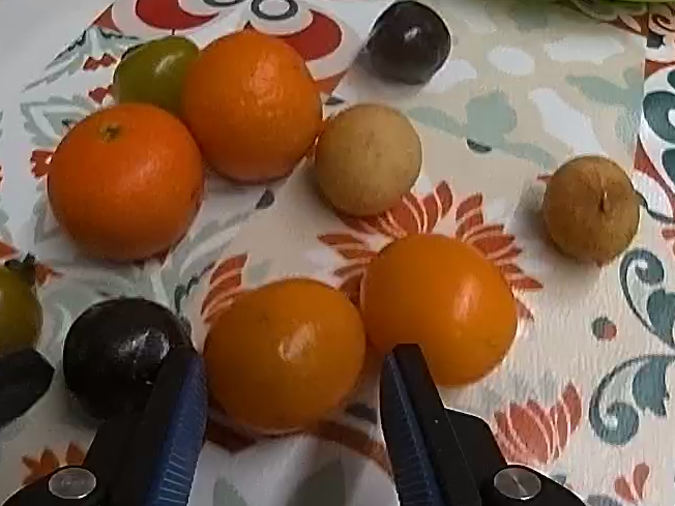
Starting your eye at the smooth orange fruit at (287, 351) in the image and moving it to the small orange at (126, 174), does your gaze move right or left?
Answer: left
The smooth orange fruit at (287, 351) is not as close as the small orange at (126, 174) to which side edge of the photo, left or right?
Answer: left
